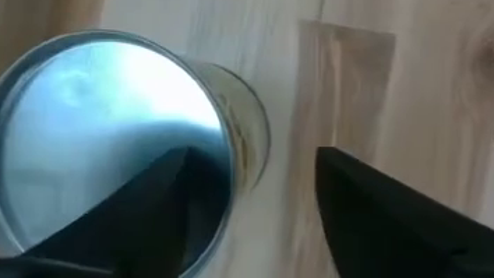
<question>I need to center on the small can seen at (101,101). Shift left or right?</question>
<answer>Left</answer>
